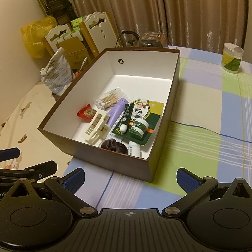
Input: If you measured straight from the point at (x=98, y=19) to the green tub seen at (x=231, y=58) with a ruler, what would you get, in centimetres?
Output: 104.0 cm
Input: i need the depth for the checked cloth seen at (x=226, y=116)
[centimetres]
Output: 33.3 cm
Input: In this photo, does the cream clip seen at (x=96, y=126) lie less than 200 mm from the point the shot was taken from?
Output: no
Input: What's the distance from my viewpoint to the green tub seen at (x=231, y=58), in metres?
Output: 0.387 m
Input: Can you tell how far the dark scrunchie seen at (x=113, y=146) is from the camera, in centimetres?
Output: 31.2 cm
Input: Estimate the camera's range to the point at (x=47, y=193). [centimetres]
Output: 7.4 cm
